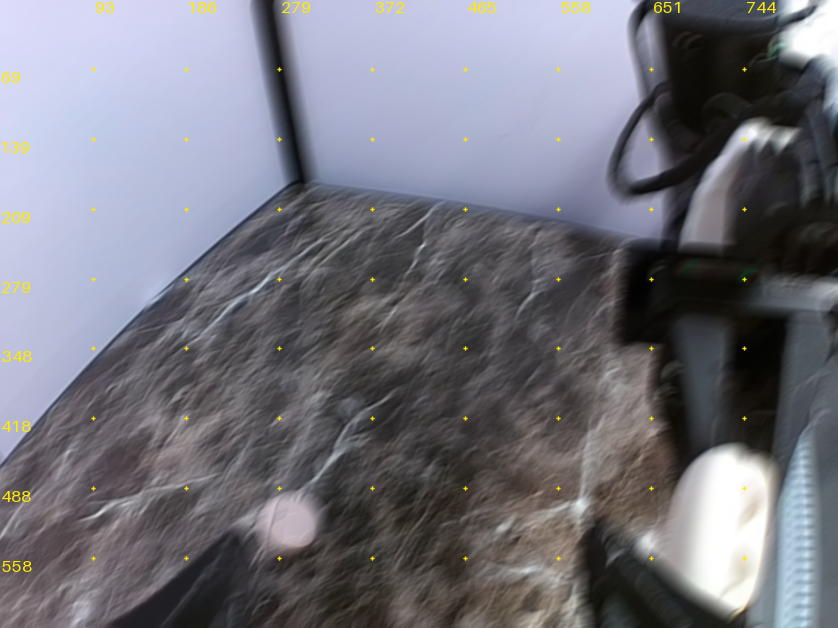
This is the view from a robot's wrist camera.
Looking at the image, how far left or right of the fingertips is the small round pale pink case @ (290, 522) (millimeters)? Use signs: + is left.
97
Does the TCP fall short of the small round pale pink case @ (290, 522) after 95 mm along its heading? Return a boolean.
true
